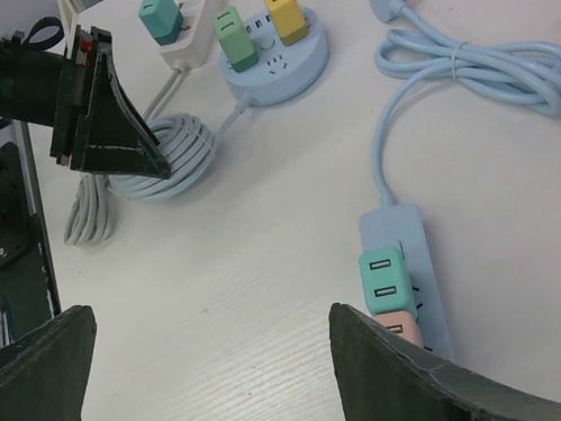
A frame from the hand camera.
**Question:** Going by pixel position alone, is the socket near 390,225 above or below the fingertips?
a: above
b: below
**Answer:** a

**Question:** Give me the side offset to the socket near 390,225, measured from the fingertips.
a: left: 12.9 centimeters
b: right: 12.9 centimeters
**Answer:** b

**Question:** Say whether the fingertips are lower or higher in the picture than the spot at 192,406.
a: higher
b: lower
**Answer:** a

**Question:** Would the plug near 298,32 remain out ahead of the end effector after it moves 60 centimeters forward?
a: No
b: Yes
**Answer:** a

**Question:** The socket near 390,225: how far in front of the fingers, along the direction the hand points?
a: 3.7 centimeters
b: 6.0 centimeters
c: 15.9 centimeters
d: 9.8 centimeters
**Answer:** c

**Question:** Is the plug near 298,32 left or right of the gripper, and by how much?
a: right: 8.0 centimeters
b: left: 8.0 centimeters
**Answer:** a

